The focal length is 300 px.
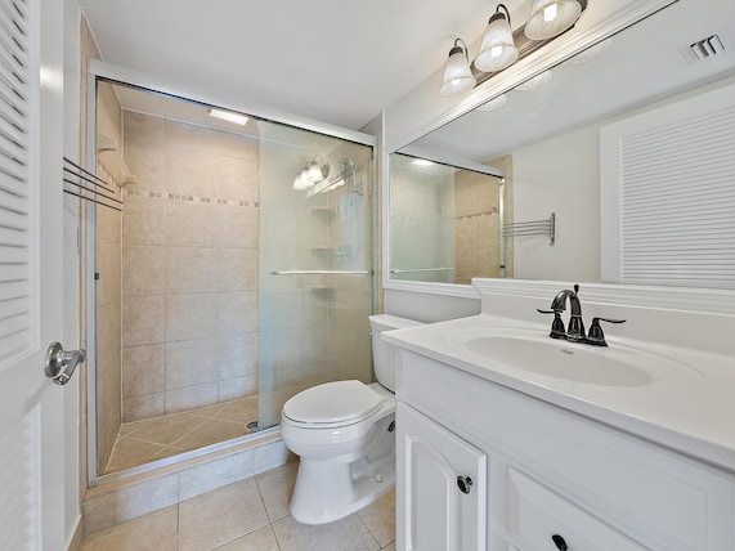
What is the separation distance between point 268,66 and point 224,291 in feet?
4.82

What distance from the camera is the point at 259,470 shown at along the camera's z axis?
1516 millimetres

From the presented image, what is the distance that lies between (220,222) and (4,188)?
1778mm

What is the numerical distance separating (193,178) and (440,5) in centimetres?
178

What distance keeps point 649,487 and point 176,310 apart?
92.0 inches

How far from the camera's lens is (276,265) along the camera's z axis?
172 cm

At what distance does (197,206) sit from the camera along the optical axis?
6.73 ft

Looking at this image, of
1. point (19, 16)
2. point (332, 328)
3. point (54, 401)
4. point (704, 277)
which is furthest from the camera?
point (332, 328)

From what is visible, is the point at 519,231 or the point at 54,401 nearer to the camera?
the point at 54,401

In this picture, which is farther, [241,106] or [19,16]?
[241,106]

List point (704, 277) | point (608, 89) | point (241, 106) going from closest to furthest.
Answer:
point (704, 277), point (608, 89), point (241, 106)

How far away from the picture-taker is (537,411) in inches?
23.4

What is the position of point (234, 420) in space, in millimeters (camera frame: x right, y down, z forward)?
(-885, 961, 1941)

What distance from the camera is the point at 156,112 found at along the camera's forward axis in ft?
6.11

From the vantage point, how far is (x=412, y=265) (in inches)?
70.5

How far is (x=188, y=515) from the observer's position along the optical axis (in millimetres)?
1254

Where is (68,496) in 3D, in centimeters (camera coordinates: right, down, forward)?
(-108, 80, 104)

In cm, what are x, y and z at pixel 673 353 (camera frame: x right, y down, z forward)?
(74, 19, 75)

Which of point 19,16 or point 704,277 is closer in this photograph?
point 19,16

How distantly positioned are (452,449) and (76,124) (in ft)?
5.44

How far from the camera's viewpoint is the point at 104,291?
1.43 meters

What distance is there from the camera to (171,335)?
200 cm

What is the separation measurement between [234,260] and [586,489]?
222 cm
